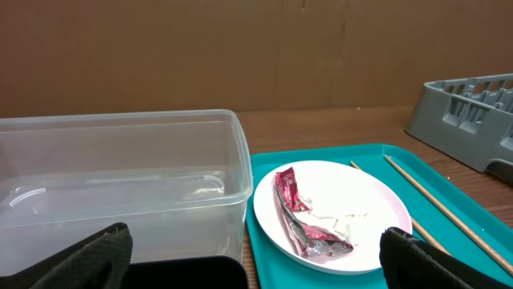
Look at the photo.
Does the chopstick at (489, 250) sit sideways between the wrapper at (316, 242) and the image's right edge? yes
Starting at the chopstick at (489, 250) in the picture, which horizontal direction leads away from the wrapper at (316, 242), right or left? right
